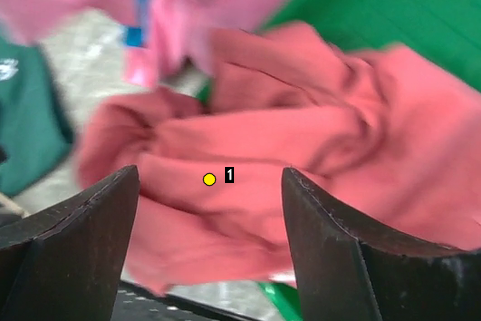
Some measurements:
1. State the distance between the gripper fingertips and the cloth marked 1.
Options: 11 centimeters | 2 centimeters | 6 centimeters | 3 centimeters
11 centimeters
